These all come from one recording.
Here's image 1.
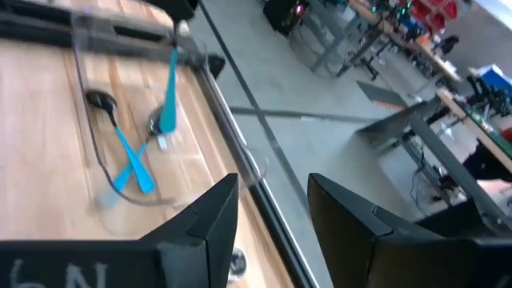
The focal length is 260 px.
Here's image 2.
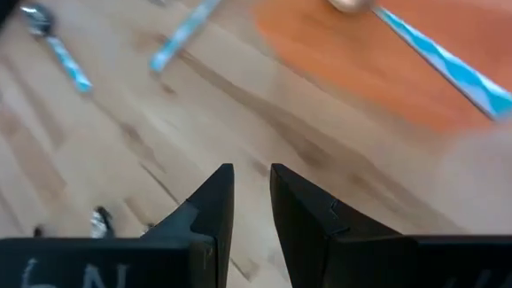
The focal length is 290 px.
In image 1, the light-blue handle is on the left.
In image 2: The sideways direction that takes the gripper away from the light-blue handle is left.
